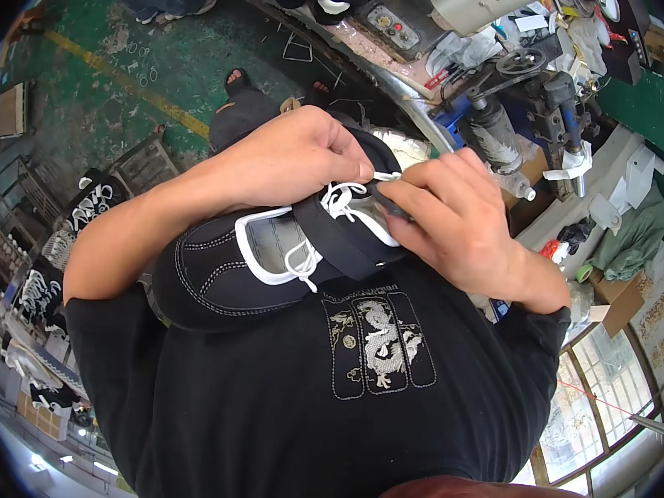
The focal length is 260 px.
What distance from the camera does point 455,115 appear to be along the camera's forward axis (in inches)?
18.36

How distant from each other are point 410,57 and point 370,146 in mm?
254

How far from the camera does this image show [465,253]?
5.68 inches

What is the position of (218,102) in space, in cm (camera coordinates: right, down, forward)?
(-56.8, -72.0, 102.8)

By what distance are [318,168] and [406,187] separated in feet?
0.206

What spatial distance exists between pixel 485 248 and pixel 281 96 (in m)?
1.230

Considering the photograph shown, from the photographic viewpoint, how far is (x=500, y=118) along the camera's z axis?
1.183 feet

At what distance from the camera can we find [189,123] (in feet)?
3.512

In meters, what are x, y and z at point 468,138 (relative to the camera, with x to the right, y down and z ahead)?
(0.305, -0.246, 0.474)

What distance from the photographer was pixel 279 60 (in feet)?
3.113

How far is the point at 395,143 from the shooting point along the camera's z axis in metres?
0.740

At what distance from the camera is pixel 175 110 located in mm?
1012

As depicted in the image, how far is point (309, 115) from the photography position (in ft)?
0.509

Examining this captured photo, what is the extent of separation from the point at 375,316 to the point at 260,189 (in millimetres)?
120

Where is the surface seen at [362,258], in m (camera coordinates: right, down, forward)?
(0.022, 0.007, 0.180)

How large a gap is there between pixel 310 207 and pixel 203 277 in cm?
8.3

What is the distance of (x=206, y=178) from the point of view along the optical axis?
0.144 m
